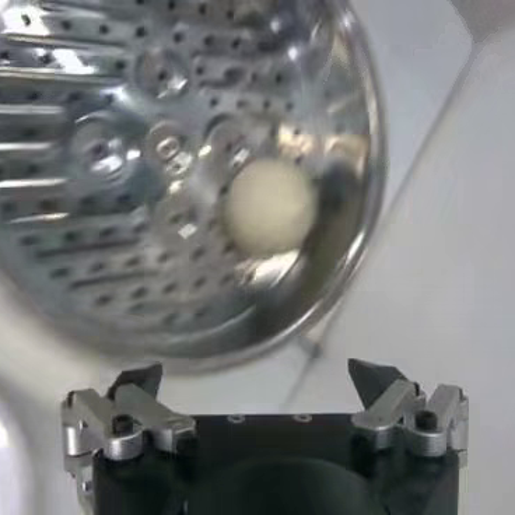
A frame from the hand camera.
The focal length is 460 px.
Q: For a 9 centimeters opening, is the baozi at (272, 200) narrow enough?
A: Yep.
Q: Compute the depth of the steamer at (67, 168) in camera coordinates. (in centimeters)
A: That's 30.3 centimeters.
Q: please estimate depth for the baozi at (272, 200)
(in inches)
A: That's 13.3 inches.
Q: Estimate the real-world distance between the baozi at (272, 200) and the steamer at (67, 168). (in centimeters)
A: I'd say 14.2 centimeters.
